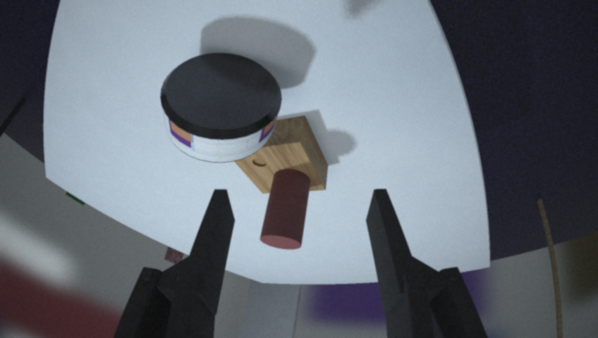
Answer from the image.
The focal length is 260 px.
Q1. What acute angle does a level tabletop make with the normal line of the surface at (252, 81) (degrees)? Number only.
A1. 0

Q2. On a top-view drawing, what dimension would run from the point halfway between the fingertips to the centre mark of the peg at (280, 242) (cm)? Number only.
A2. 12.7

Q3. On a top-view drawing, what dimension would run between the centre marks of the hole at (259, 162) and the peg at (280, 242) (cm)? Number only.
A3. 4.0

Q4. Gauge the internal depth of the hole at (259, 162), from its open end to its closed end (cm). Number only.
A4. 0.3

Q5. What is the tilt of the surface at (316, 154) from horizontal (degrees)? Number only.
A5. 90

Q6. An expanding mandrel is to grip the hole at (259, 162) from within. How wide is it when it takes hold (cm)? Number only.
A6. 1.4

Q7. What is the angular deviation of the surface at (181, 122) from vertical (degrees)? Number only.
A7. 42

